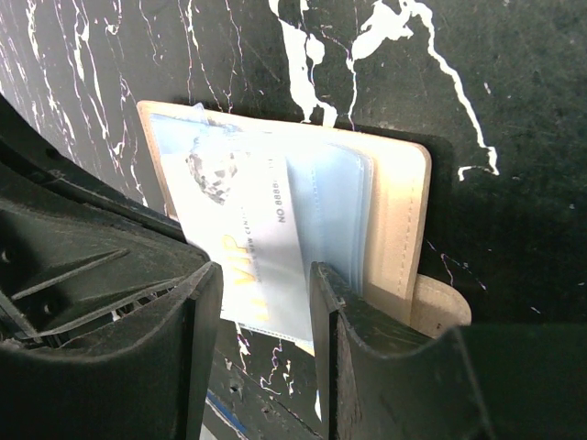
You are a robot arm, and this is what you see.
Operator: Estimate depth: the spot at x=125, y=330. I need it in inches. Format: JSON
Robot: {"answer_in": 3.1}
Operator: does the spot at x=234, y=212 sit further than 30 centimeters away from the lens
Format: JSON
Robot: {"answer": false}
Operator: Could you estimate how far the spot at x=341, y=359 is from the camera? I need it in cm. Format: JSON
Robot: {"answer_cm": 7.8}
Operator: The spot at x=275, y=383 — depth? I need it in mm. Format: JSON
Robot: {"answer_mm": 223}
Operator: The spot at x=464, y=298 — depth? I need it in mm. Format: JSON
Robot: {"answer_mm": 114}
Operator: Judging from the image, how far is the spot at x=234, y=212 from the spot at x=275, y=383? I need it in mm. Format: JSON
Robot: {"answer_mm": 113}
